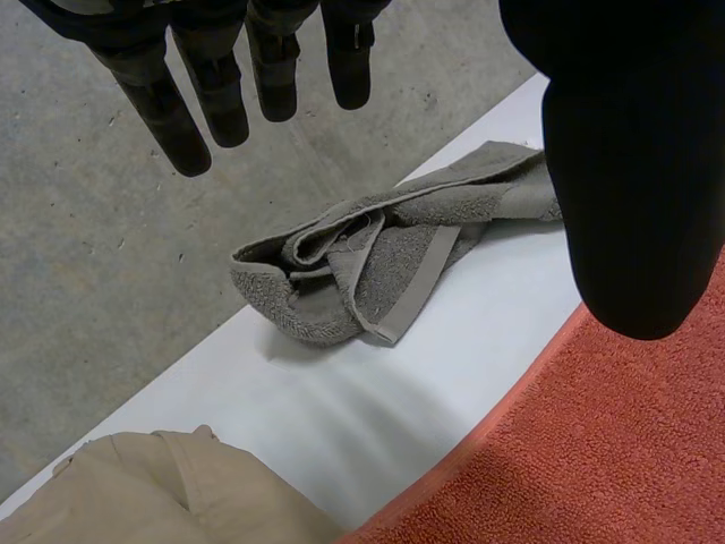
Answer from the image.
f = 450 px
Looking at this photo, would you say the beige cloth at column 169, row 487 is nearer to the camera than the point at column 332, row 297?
Yes.
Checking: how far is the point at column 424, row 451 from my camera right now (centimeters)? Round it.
25cm.
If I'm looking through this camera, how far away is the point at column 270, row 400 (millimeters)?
362mm.
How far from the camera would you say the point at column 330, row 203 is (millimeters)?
615mm.
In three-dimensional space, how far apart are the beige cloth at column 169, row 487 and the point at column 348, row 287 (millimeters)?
180mm.
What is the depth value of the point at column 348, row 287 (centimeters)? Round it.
35cm.
